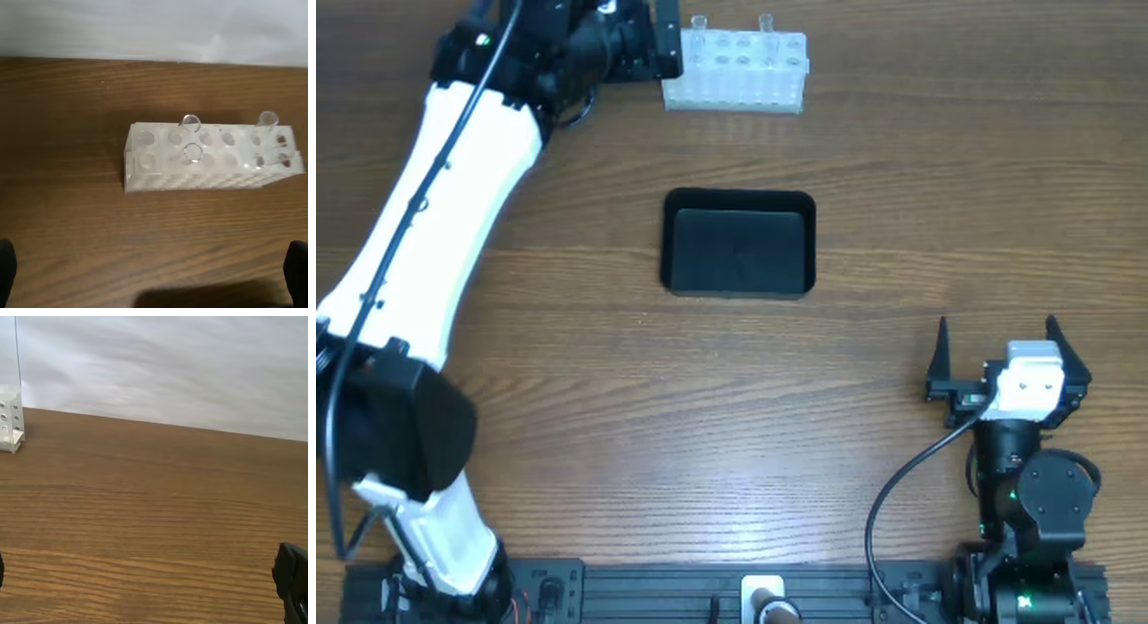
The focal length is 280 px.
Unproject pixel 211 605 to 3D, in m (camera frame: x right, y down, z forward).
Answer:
(0.057, 0.133, 0.277)

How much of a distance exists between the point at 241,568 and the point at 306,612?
0.837 ft

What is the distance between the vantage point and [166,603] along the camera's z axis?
269mm

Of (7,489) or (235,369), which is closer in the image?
(7,489)

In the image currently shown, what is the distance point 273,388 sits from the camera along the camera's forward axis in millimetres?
604

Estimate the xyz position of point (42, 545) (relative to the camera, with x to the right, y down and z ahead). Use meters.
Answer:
(-0.121, 0.083, 0.298)

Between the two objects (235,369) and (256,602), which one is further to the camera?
(235,369)

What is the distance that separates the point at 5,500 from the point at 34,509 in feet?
0.130

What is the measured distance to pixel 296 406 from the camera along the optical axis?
24.86 inches

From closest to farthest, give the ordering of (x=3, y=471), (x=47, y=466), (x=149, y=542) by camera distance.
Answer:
(x=149, y=542)
(x=3, y=471)
(x=47, y=466)

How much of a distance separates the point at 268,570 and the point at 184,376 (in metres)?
0.403

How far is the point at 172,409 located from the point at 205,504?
0.280 meters

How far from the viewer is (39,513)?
339 mm

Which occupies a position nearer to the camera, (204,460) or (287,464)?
(204,460)

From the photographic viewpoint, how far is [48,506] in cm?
35.0

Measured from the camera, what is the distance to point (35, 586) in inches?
10.14

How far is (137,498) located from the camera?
1.305ft

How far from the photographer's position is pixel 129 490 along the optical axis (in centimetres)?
41.0

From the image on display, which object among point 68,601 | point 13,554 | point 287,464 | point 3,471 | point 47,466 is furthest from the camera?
point 287,464

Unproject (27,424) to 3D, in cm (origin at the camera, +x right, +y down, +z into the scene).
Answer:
(-24.3, -8.6, 52.6)

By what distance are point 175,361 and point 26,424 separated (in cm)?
31.6

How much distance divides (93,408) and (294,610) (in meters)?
0.575

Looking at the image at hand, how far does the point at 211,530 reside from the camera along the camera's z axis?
0.370 meters
